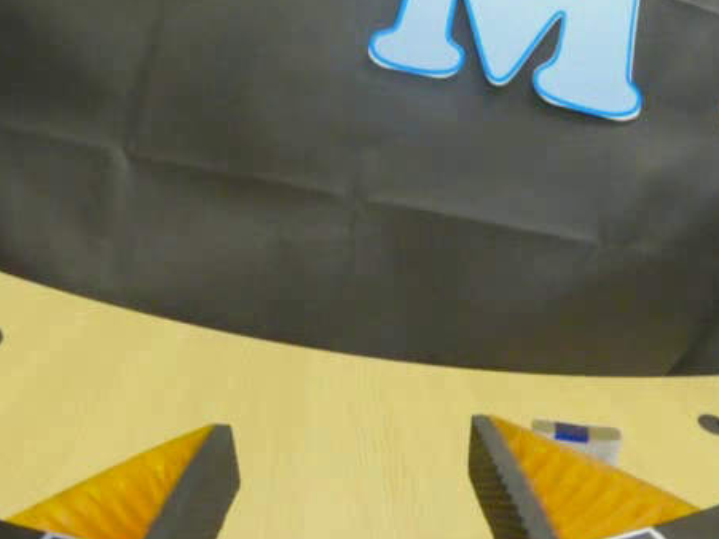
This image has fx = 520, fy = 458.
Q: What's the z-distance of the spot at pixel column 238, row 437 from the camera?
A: 0.456 m
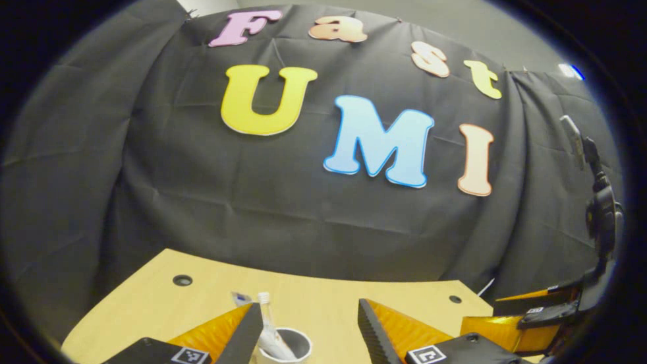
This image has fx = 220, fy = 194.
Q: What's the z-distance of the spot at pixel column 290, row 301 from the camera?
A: 0.492 m
